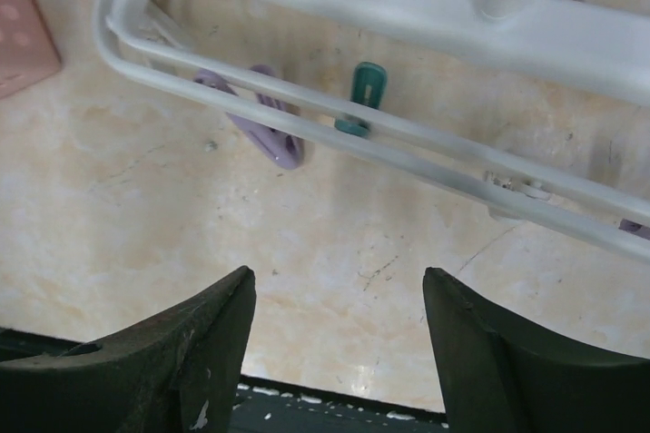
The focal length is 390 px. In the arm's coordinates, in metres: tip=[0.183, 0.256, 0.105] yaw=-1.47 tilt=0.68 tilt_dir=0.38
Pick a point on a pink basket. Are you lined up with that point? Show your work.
Pink basket: at (13, 58)
Spot straight below the gripper: (376, 222)
Offset right in the picture ≈ -0.194 m
Offset up in the picture ≈ 0.090 m
Picture right, in the arm's axes = (cos(yaw), sin(yaw)) = (cos(-1.47), sin(-1.47)) = (0.101, -0.995)
Picture up, in the arm's axes = (-sin(yaw), cos(yaw)) = (0.995, 0.101)
Move = offset right × picture right + offset up × picture up = -0.194 × (0.101, -0.995) + 0.090 × (0.995, 0.101) = (0.070, 0.202) m
New position = tip + move = (0.183, 0.256) + (0.070, 0.202) = (0.253, 0.458) m
Distance to move = √(0.070² + 0.202²) = 0.214 m
Lined up (within 0.02 m)? 0.214 ≥ 0.02, so no
